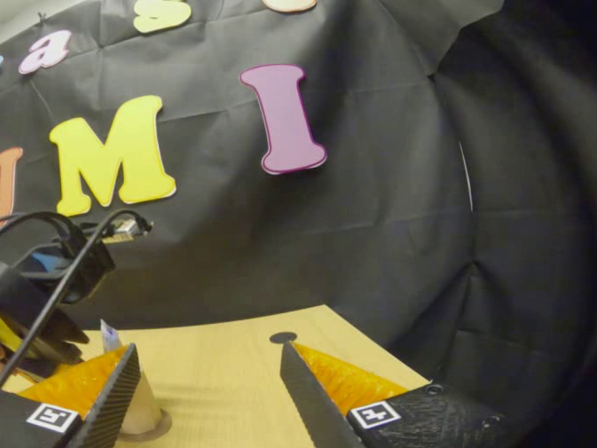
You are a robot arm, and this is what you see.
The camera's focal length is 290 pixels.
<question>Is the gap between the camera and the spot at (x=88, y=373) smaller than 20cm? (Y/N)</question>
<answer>Y</answer>
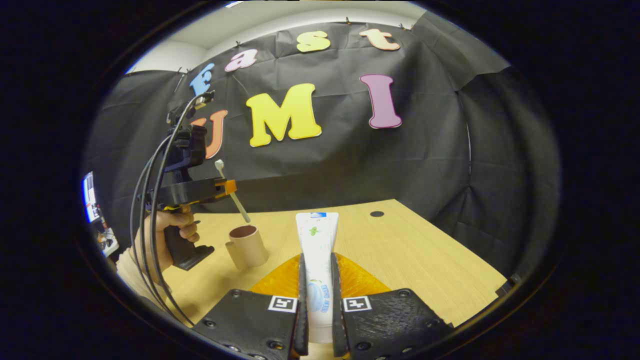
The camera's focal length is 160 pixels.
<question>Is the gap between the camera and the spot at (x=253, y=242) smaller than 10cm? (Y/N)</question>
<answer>N</answer>
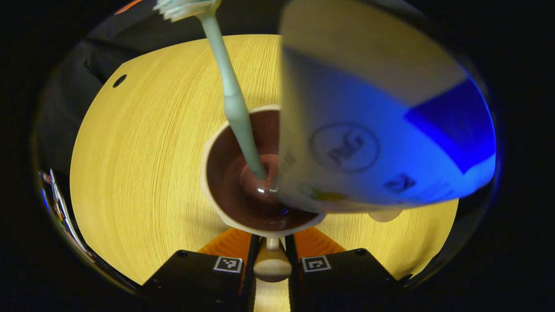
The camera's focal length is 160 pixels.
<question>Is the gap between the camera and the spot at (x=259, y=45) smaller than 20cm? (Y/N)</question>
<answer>N</answer>
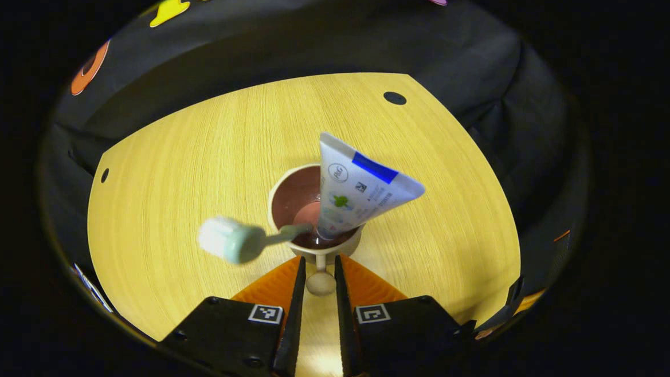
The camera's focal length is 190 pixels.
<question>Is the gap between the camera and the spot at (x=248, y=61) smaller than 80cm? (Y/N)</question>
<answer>Y</answer>
